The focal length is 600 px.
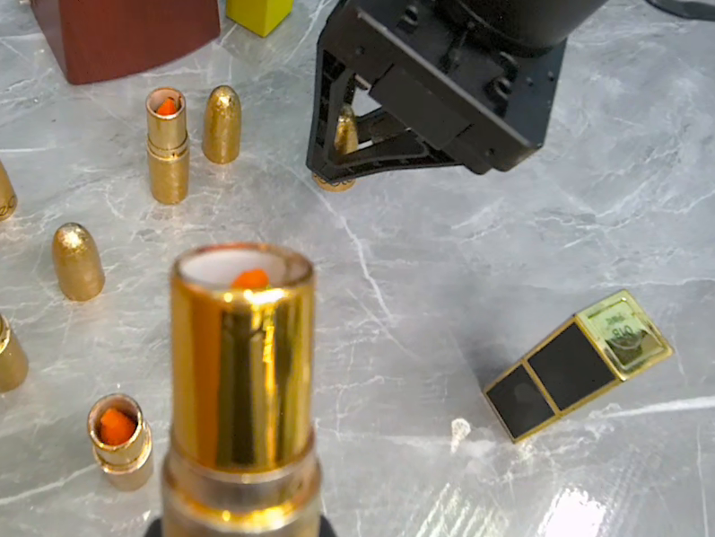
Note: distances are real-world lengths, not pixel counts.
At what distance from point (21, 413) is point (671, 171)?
34.4 centimetres

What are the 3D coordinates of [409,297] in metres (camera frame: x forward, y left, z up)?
(0.288, -0.020, -0.011)

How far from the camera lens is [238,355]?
0.201 ft

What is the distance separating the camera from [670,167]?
363 mm

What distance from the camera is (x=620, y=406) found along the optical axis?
0.291 meters

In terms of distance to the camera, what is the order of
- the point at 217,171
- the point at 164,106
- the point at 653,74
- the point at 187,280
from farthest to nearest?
1. the point at 653,74
2. the point at 217,171
3. the point at 164,106
4. the point at 187,280

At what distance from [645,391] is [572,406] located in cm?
8.2

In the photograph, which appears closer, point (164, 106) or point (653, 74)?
point (164, 106)

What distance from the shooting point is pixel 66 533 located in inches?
8.28

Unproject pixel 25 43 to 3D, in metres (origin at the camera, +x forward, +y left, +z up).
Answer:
(0.299, 0.186, 0.117)

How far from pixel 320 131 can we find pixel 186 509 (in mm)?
195

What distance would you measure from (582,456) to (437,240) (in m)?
0.103

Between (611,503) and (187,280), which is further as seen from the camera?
(611,503)

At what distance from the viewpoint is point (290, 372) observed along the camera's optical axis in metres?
0.065

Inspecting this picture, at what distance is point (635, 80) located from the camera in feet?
1.283

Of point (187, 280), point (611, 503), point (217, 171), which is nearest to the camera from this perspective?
point (187, 280)

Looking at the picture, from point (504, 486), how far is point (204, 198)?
17.2 centimetres

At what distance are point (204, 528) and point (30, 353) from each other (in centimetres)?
20.5

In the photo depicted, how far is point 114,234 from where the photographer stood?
26.4 cm

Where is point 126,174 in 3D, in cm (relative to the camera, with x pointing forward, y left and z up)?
(27.9, 11.5, 4.3)

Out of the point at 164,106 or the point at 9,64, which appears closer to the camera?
the point at 164,106

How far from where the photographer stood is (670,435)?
0.290 meters

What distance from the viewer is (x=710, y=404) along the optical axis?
302 millimetres
